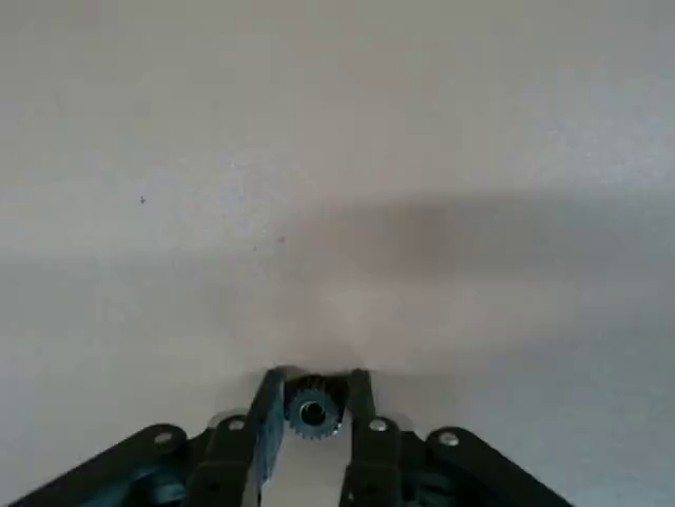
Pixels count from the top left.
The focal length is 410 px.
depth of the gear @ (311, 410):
6 in
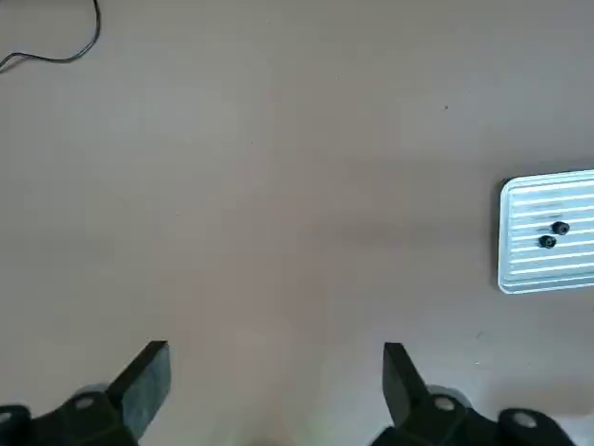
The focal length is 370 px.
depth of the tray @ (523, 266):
24 in
